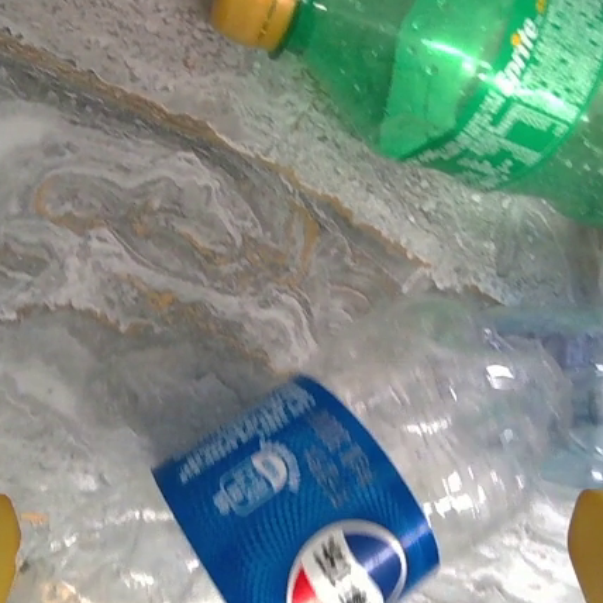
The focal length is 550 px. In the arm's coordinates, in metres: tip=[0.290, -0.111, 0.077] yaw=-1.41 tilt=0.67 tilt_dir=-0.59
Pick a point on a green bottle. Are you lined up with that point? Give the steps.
Green bottle: at (502, 83)
Spot straight below the gripper: (263, 507)
Error right in the picture ≈ 0.062 m
Error up in the picture ≈ 0.091 m
Picture right, in the arm's axes = (cos(yaw), sin(yaw)) = (cos(-1.41), sin(-1.41)) = (0.160, -0.987)
Picture up, in the arm's axes = (-sin(yaw), cos(yaw)) = (0.987, 0.160)
Move = error right * picture right + error up * picture up = 0.062 * (0.160, -0.987) + 0.091 * (0.987, 0.160) = (0.100, -0.047) m
Target = tip + move = (0.290, -0.111) + (0.100, -0.047) = (0.390, -0.158) m
Length of the move = sqrt(0.100^2 + (-0.047)^2) = 0.110 m
Lined up (within 0.02 m)? 0.110 >= 0.02, so no
